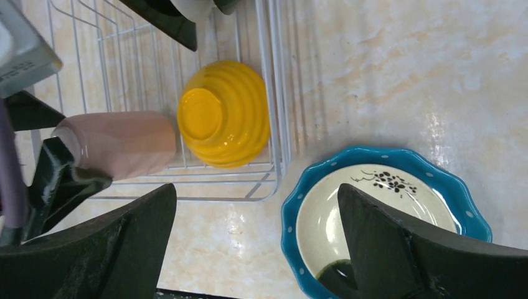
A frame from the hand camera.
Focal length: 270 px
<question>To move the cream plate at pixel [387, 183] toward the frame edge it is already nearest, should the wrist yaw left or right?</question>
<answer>left</answer>
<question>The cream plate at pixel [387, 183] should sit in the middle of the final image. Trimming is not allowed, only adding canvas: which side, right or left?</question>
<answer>right</answer>
